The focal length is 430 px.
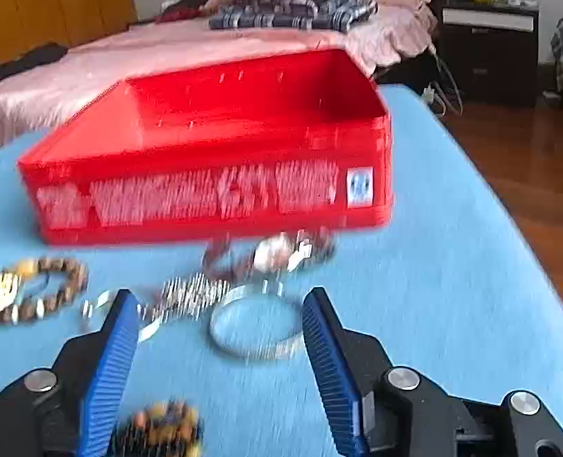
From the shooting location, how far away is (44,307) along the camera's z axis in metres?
0.22

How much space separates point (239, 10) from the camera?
1474 mm

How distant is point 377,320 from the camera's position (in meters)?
0.20

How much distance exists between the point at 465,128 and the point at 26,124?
1599 millimetres

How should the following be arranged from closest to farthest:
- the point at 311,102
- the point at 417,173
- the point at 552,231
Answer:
the point at 417,173 < the point at 311,102 < the point at 552,231

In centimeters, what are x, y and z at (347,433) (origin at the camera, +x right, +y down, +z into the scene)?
(1.3, 3.9, 7.4)

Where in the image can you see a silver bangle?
(255, 329)

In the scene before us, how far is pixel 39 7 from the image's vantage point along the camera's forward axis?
8.757 feet

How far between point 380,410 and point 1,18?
11.677 ft

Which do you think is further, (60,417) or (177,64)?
(177,64)

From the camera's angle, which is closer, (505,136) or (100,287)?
(100,287)

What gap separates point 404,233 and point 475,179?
9.0cm

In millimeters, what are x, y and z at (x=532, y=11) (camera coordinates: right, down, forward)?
(1156, -908, 1477)

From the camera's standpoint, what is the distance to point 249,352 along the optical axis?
188 millimetres

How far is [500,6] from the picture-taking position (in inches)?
61.25

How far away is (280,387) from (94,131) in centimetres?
29.8

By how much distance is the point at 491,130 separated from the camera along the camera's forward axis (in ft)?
5.22

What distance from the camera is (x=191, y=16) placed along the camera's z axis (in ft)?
7.54
